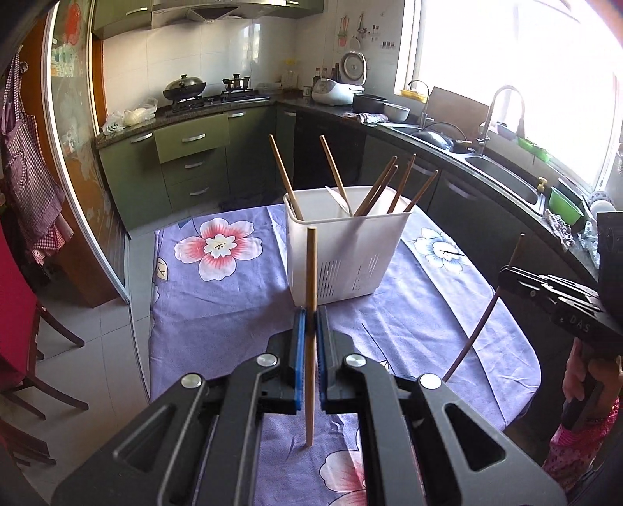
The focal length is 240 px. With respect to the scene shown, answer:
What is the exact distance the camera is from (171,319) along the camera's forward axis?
307 millimetres

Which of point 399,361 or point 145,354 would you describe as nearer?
point 399,361

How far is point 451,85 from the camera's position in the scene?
39.79 inches

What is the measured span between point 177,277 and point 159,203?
1.45 meters

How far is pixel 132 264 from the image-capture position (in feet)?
4.27

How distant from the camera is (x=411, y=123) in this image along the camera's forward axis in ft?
3.77

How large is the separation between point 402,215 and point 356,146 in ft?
3.10

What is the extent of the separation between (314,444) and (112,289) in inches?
54.77

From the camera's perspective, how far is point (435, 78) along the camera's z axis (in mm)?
1075

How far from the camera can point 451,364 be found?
280 millimetres

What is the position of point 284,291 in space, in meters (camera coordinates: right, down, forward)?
(-0.038, 0.055, 0.365)

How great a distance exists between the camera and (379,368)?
7.4 centimetres

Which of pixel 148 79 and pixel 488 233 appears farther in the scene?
pixel 148 79

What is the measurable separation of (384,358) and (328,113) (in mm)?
1207

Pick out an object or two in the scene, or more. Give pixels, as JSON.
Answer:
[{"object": "pale wooden chopstick", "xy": [310, 272]}]

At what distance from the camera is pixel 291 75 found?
1.78 metres

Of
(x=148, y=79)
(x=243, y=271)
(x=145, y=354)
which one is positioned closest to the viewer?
(x=243, y=271)

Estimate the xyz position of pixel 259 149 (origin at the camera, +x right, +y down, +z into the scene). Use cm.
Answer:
(-37.0, -79.6, 165.4)
